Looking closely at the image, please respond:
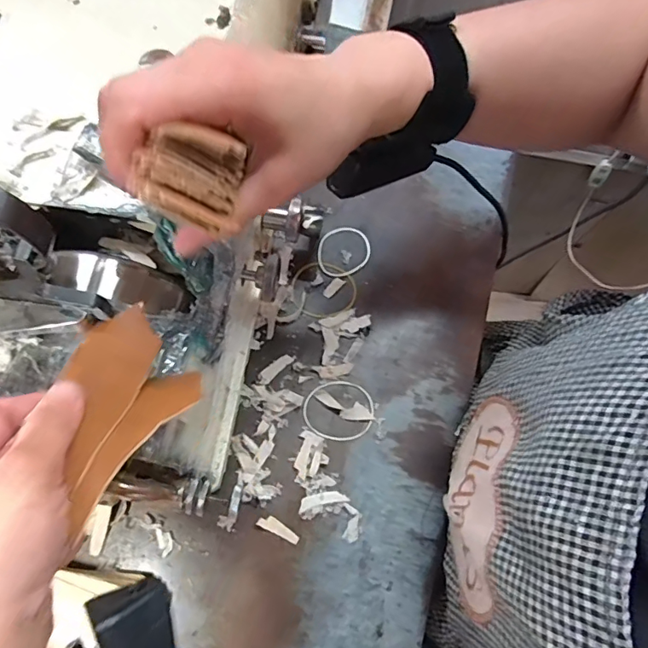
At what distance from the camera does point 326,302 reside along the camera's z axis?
42.1 cm

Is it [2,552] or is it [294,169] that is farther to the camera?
[294,169]

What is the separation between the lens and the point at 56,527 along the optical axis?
169 mm

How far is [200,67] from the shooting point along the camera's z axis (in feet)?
0.651

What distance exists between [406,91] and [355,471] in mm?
258

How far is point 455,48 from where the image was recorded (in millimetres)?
257

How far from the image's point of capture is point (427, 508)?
0.366m

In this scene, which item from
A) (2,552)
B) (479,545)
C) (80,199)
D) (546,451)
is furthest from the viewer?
(80,199)

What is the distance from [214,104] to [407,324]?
263 millimetres

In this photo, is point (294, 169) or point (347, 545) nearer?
point (294, 169)

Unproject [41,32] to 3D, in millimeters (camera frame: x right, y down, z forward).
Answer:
(-184, -187, 323)

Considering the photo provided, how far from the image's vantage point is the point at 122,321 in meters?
0.256

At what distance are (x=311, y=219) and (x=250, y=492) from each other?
21.3 cm

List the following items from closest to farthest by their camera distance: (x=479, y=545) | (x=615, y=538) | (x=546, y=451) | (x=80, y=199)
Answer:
1. (x=615, y=538)
2. (x=546, y=451)
3. (x=479, y=545)
4. (x=80, y=199)

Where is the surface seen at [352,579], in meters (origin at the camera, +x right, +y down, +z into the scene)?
(0.020, 0.186, 0.342)

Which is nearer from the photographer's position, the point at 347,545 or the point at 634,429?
the point at 634,429

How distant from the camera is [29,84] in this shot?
1.002 ft

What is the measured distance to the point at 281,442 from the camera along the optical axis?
0.374 meters

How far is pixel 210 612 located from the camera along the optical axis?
32.7 cm

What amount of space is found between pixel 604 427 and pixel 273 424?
0.236m

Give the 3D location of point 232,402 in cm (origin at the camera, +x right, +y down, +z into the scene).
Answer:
(-7.0, 6.1, 36.7)

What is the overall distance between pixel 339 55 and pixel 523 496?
224mm

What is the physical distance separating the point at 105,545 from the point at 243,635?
0.117m
